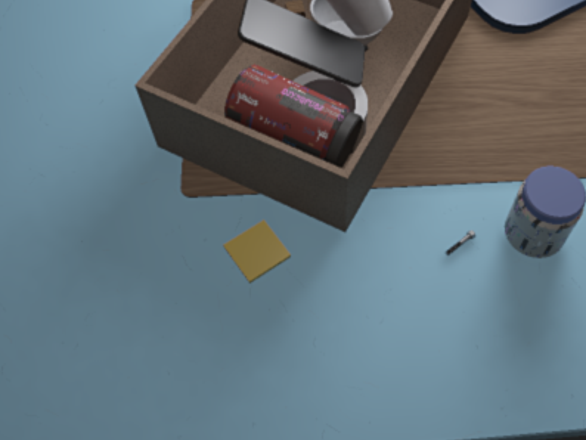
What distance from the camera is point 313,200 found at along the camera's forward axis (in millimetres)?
794

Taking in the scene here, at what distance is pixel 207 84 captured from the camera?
0.921m

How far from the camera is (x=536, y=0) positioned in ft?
3.203

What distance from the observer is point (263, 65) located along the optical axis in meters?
0.941

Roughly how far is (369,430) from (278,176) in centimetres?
28.3

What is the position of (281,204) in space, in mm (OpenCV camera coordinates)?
(-14, -19, 847)

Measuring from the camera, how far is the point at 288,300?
2.590 ft

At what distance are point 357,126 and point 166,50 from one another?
0.767ft

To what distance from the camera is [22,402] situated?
2.469 ft

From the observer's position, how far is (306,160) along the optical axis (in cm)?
72.9

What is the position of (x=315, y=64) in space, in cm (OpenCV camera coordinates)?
(2.6, -18.3, 83.2)

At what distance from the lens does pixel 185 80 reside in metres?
0.865

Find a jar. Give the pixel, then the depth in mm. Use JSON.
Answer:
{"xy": [545, 211], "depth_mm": 719}
